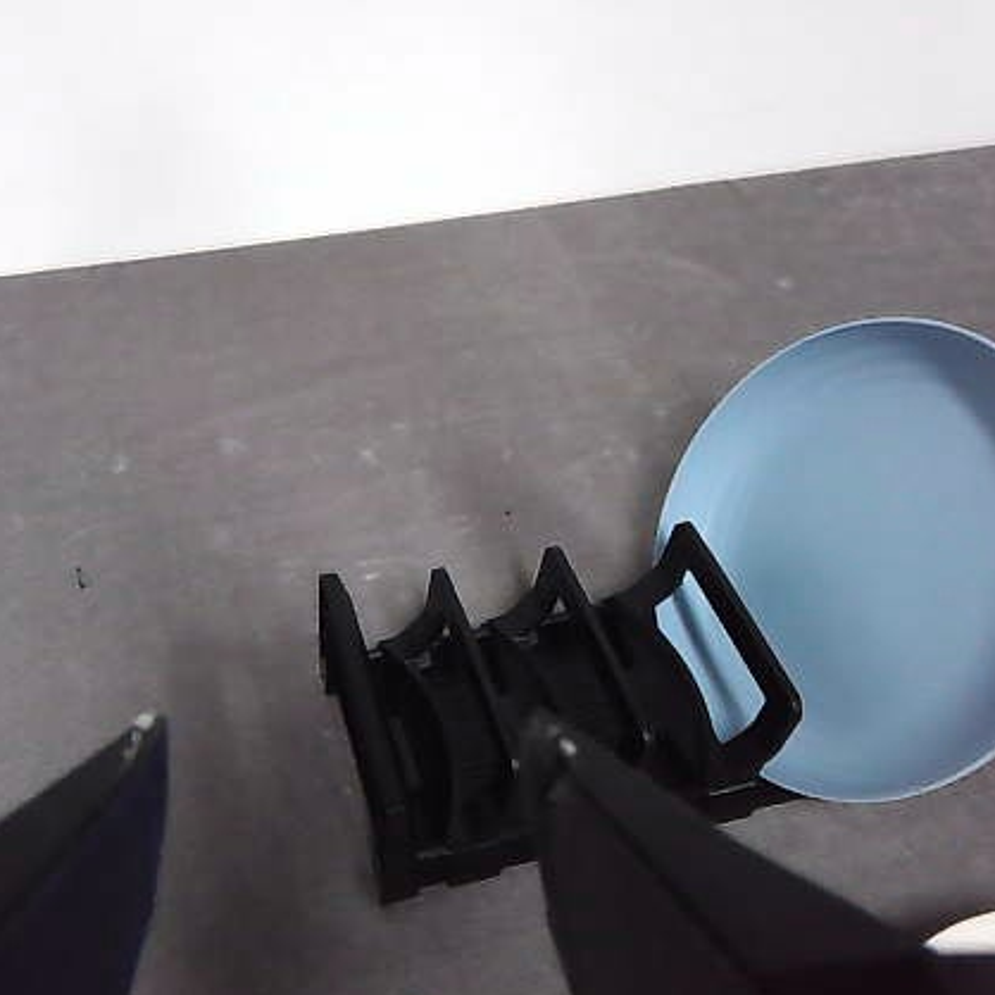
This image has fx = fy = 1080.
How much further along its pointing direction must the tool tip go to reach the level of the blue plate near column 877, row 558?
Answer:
32.1 cm
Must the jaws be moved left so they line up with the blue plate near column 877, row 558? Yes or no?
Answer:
no
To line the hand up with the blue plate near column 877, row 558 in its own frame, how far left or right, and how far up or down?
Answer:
22.9 cm right and 10.3 cm down
